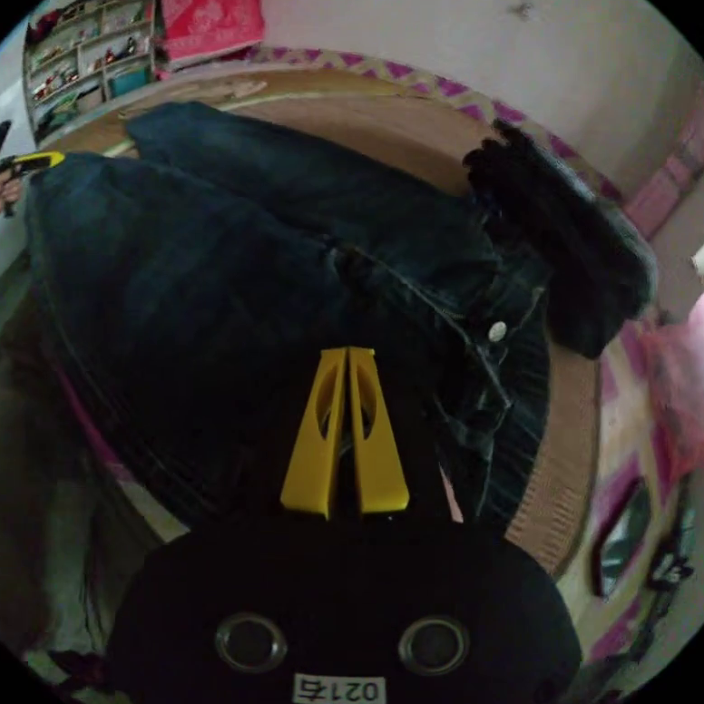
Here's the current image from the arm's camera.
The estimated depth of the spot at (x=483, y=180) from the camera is 0.336m.
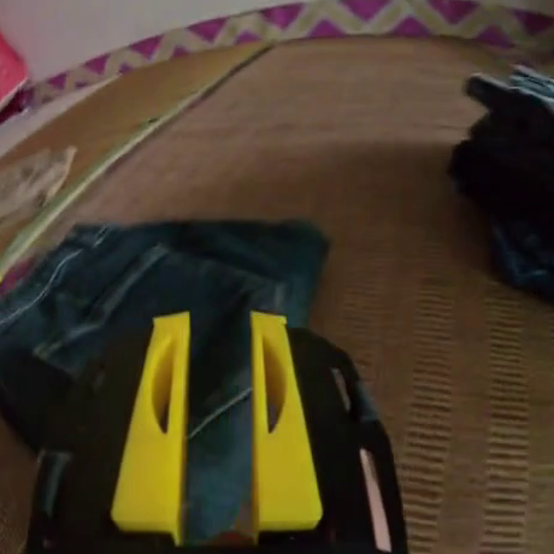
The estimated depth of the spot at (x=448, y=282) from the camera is 0.328m.
